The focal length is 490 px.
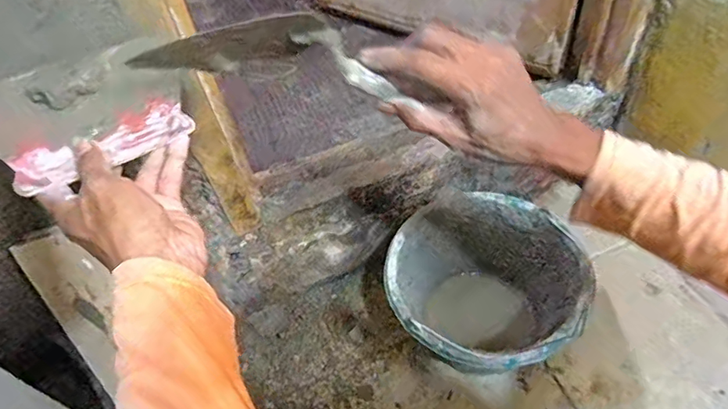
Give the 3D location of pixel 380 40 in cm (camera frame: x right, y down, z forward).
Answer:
(4.0, -37.9, 113.0)

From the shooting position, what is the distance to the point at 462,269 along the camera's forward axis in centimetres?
80.9

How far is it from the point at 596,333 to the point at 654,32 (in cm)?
48.5

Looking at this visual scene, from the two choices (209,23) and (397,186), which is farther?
(209,23)

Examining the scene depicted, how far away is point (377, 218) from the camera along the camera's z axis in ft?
2.710

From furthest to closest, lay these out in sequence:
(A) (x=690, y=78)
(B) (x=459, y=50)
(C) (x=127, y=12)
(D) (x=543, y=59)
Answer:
(D) (x=543, y=59) → (A) (x=690, y=78) → (C) (x=127, y=12) → (B) (x=459, y=50)

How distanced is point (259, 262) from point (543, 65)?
2.031 ft

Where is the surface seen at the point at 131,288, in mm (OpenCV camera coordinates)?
(-147, 53, 321)

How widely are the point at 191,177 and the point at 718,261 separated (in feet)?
1.879

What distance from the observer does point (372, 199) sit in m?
0.784

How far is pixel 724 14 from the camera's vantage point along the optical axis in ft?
2.090

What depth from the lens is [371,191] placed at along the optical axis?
77.1 cm

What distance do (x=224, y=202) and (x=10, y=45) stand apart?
0.969 ft

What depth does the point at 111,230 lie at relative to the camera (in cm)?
34.2

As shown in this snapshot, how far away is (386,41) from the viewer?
1.118 meters

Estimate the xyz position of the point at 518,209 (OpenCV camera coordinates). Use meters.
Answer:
(0.238, 0.009, 0.736)

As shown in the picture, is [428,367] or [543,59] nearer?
[428,367]

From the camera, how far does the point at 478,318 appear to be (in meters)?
0.817

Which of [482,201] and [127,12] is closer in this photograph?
[127,12]

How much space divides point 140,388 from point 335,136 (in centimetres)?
66.7

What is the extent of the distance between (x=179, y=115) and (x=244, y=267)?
388mm

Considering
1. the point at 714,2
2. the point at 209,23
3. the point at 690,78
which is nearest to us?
the point at 714,2

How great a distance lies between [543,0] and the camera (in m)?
0.820
